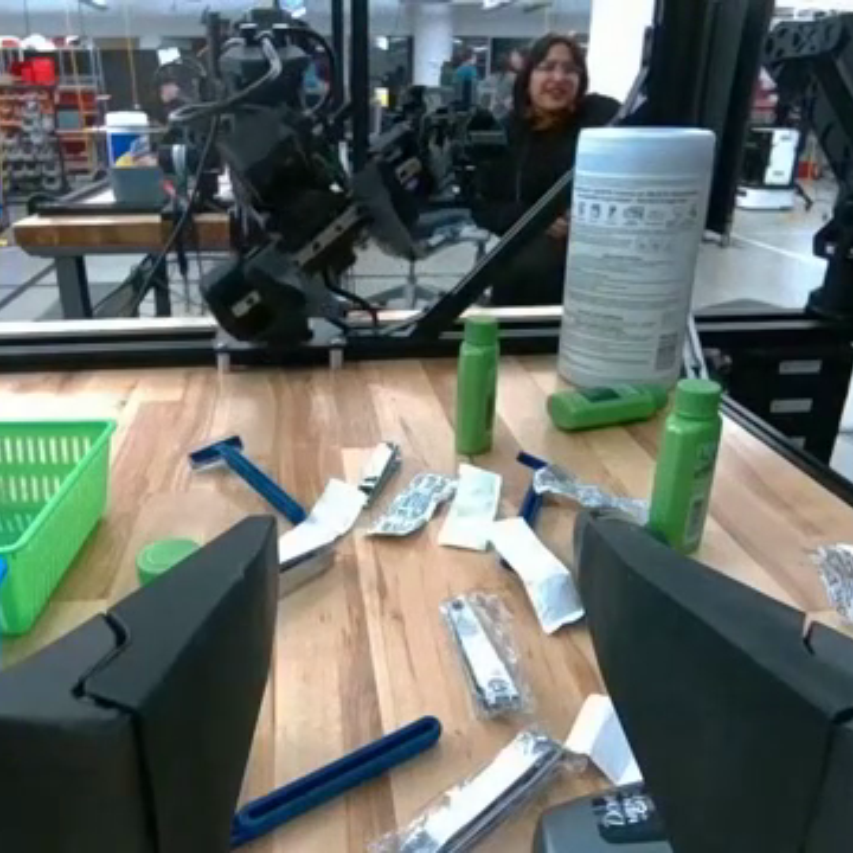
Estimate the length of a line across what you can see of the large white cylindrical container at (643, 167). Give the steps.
Physical size ≈ 10.5 cm
Edges: (570, 251), (695, 263)
Size in pixels = √((695 - 570)² + (263 - 251)²) = 126 px
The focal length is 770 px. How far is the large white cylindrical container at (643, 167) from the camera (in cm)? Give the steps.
Depth = focal length × physical size / size in pixels = 770 × 10.5 / 126 = 64.2 cm
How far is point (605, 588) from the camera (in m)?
0.098
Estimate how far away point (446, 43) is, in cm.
353.8
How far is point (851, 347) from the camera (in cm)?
78.7
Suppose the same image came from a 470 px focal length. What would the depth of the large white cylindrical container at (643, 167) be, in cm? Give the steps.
Depth = focal length × physical size / size in pixels = 470 × 10.5 / 126 = 39.2 cm
